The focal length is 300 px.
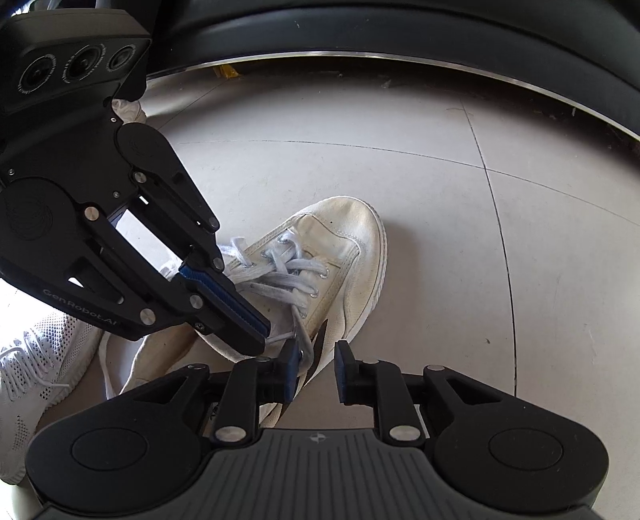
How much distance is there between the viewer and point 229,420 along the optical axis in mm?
60

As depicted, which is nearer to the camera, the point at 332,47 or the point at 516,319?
the point at 516,319

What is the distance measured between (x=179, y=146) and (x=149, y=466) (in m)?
0.509

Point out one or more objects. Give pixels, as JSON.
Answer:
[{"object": "white mesh trainer", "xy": [28, 360]}]

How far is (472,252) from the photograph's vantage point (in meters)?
0.245

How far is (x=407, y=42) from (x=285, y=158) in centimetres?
27.7

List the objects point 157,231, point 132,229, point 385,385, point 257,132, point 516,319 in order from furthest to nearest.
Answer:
point 257,132 > point 132,229 > point 516,319 > point 157,231 > point 385,385

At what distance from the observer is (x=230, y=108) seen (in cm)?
49.9

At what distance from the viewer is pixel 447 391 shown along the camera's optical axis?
7.3cm

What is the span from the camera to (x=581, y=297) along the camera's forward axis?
20.7 centimetres

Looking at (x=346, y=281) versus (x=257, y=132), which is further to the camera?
(x=257, y=132)

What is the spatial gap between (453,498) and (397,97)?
1.860ft

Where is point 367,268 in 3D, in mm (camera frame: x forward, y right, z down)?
(207, 30, -8)

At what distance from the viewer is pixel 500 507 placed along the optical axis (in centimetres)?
3.3

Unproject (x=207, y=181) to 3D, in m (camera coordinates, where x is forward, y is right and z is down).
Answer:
(0.348, -0.150, -0.125)

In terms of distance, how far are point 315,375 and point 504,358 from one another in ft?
0.449

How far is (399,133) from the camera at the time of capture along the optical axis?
37.7 cm

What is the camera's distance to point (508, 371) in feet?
0.587
